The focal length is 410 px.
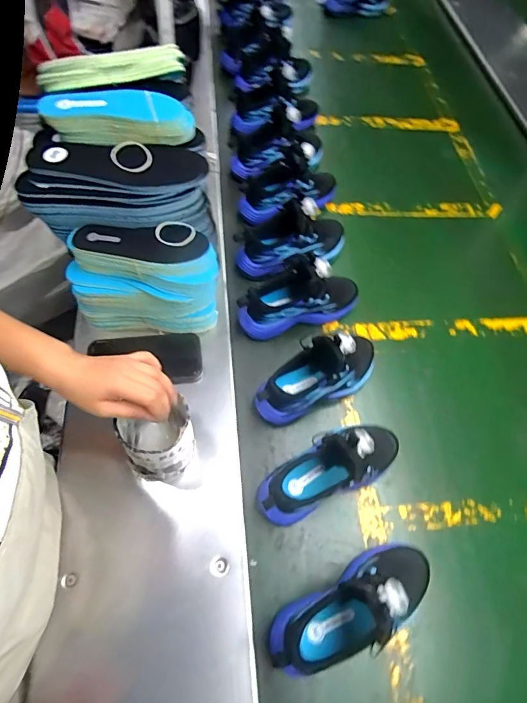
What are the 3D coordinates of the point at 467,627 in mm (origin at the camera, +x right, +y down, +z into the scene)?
(264, 356, 530)

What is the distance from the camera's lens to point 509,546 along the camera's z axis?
1.853ft

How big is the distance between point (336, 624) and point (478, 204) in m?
0.846

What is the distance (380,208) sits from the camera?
0.853 m

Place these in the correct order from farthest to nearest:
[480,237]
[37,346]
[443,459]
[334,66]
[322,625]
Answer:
[334,66] → [480,237] → [443,459] → [322,625] → [37,346]

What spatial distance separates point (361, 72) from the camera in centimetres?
112.9

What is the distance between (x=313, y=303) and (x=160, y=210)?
263 millimetres

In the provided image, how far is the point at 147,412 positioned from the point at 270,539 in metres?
0.251

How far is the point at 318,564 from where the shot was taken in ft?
1.728

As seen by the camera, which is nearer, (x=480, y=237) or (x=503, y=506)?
(x=503, y=506)

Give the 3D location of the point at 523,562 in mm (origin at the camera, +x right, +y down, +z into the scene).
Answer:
(354, 287, 559)

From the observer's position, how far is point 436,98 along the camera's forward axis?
1.087 meters

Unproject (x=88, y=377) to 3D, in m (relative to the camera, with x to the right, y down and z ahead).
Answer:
(-0.175, 0.026, 0.408)

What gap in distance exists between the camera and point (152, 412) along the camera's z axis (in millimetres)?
424

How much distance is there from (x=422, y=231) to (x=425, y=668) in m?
0.738

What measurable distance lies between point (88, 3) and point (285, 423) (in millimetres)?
1147

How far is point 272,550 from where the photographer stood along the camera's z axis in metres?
0.532

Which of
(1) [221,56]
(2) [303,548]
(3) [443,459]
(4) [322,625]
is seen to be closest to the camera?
(4) [322,625]

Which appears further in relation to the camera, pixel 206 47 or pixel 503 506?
pixel 206 47

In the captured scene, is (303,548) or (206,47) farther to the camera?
(206,47)

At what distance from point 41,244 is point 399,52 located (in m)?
1.128

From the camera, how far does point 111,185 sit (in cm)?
52.4

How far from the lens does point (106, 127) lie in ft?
1.757
